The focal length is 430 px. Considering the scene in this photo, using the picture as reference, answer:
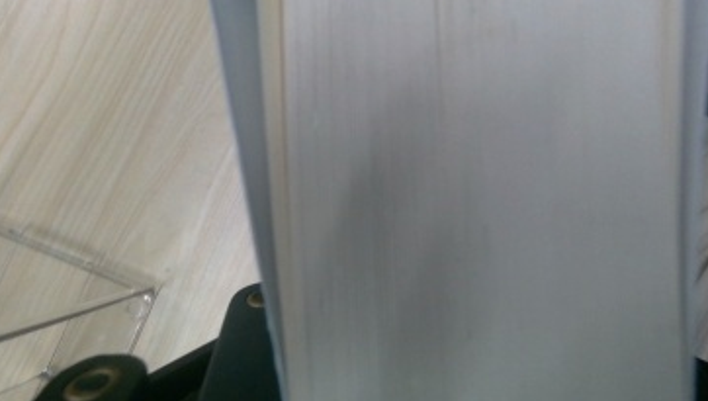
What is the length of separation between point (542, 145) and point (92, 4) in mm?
346

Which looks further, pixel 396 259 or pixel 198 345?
pixel 198 345

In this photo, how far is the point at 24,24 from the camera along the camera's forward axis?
0.302 m

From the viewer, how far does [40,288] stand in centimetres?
29.3

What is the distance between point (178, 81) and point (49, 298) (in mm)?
170

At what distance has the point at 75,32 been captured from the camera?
0.301m

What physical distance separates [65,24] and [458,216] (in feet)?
1.142

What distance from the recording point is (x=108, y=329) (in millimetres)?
291

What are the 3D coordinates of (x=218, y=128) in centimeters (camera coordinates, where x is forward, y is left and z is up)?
(29.6, 9.3, 5.0)

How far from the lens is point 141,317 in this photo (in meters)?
0.291

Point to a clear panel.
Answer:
(45, 280)

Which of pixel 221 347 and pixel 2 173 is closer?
pixel 221 347

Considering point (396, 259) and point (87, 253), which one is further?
point (87, 253)

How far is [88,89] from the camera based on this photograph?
29.9 centimetres

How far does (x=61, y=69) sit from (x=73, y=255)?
0.421 ft

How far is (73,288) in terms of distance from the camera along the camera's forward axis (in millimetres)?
292

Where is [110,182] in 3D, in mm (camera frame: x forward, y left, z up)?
(296, 166, 12)

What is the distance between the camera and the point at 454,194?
0.056 m
